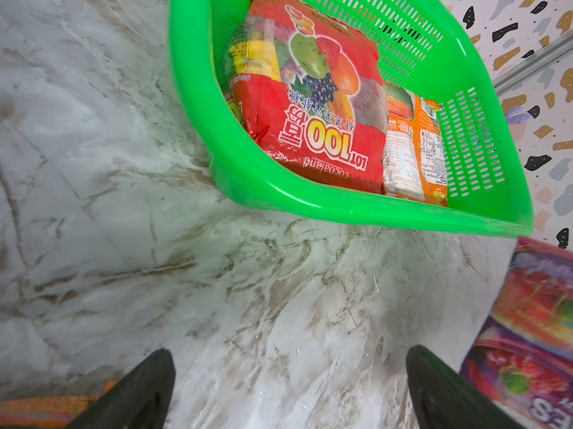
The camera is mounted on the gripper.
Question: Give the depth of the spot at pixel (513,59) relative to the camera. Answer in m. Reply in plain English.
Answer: It's about 0.555 m away.

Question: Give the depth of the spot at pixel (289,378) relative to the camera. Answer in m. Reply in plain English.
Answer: It's about 0.170 m away.

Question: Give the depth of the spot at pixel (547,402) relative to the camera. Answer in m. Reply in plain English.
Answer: It's about 0.136 m away.

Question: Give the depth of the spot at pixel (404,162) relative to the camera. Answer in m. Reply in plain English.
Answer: It's about 0.224 m away.

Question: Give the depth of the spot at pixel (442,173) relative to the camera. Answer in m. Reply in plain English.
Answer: It's about 0.277 m away.

